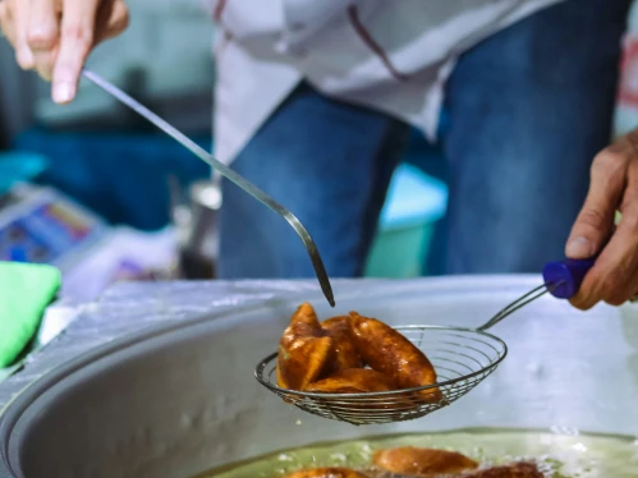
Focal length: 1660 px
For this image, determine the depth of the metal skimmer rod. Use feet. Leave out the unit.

4.2

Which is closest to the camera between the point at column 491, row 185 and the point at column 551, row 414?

point at column 551, row 414

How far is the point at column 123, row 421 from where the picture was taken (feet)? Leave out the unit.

4.4

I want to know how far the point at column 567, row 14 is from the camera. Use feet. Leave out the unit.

5.4

